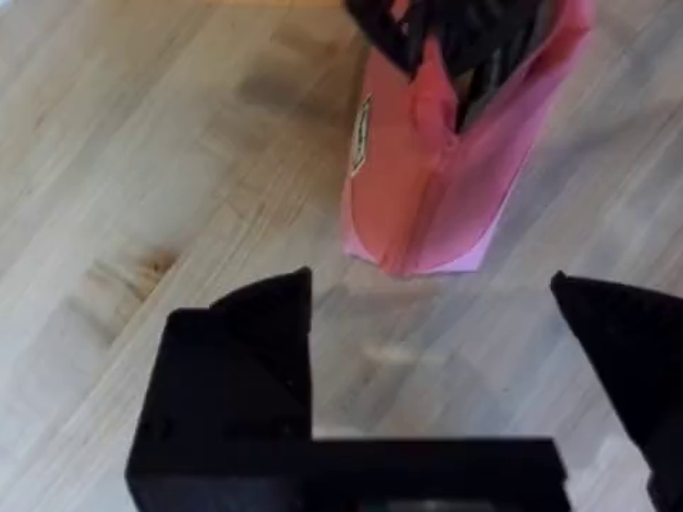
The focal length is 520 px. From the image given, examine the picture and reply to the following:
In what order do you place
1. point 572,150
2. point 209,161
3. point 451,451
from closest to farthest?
point 451,451 < point 572,150 < point 209,161

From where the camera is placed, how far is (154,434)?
0.124 m

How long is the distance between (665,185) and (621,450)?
0.147m

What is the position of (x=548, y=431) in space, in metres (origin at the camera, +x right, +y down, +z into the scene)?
(0.111, 0.095, 0.285)

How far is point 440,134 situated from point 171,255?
0.682ft

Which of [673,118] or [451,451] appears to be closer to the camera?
[451,451]

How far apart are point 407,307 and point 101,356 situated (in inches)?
7.63

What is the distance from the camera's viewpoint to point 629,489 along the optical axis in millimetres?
276

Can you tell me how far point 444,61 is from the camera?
0.523 ft

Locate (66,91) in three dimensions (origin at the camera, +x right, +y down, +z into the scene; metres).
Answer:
(-0.194, -0.115, 0.356)

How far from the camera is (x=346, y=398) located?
299mm

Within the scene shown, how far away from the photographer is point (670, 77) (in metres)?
0.311

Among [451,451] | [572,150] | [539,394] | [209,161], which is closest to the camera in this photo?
[451,451]

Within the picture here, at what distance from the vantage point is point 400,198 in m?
0.221

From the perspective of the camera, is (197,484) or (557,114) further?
(557,114)

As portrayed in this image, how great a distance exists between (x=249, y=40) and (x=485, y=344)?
246mm

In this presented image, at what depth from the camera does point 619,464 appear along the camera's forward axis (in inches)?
10.96

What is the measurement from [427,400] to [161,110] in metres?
0.252

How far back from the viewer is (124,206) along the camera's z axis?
336mm

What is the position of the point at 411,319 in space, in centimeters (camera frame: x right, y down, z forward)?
(4.1, 3.7, 30.3)

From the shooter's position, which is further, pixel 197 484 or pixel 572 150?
pixel 572 150

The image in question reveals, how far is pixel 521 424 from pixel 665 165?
0.167m

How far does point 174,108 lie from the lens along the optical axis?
1.128 ft
